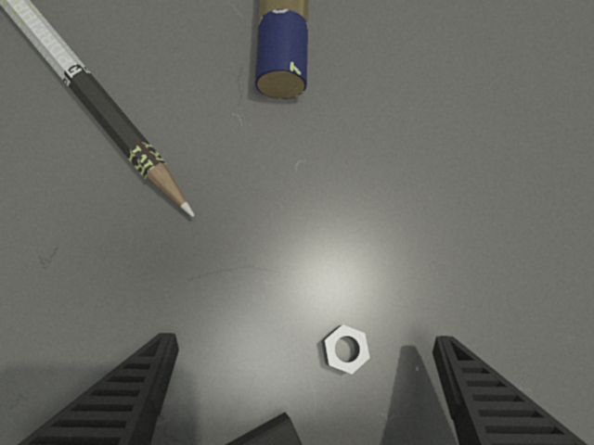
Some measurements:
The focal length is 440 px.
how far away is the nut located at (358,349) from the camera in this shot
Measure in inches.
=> 5.5 inches
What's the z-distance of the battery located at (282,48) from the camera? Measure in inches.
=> 5.9 inches
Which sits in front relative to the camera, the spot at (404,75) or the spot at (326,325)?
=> the spot at (326,325)
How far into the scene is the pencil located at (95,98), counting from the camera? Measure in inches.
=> 5.7 inches
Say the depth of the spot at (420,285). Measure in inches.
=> 6.0 inches
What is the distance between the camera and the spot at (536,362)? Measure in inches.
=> 5.9 inches
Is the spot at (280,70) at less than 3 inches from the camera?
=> no
